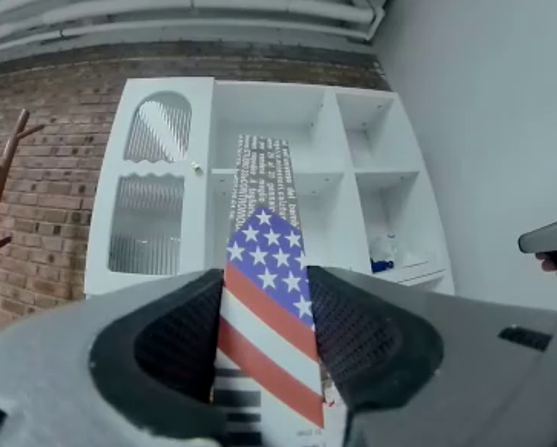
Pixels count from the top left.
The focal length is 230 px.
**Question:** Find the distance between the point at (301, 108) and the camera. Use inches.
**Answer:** 31.3

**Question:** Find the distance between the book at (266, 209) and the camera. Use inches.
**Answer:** 4.5

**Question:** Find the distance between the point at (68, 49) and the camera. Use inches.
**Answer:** 33.3

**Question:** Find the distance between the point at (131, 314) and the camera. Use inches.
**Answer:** 2.4

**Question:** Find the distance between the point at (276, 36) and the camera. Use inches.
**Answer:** 43.7

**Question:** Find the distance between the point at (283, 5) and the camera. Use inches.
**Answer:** 32.0

